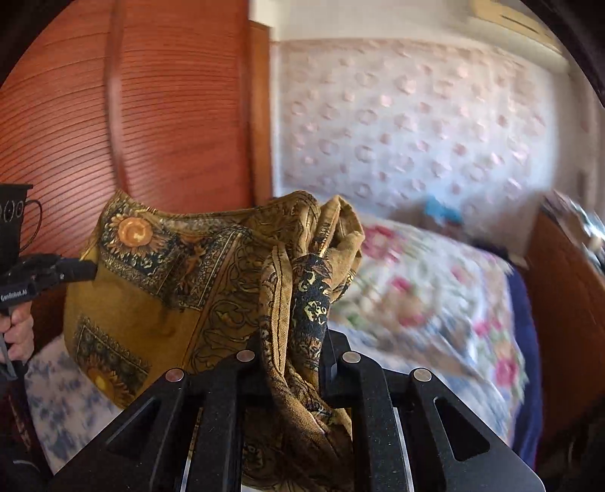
Q1. Figure out whether the wooden wardrobe at (151, 113) or the surface at (267, 53) is nearer the camera. Return JSON.
A1. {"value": "wooden wardrobe at (151, 113)"}

Q2. From the camera, how far is the floral quilt at (434, 287) (mm)? Return JSON.
A2. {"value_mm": 775}

Q3. How far into the scene is the surface at (398, 263), counting from the camera (mm)? Return JSON.
A3. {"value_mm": 903}

Q4. Please report the distance between the lens and the surface at (445, 97). (in mm) Return JSON.
A4. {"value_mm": 1159}

Q5. What is the true 3D distance from the wooden wardrobe at (151, 113) to the floral quilt at (434, 287) (mm)? Return JSON.
A5. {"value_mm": 1292}

Q6. Is it the surface at (444, 136) or the surface at (490, 315) that's farther from the camera? Return JSON.
A6. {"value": "surface at (444, 136)"}

Q7. Compared with the surface at (210, 94), is the surface at (355, 117) farther from the camera? Return JSON.
A7. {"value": true}

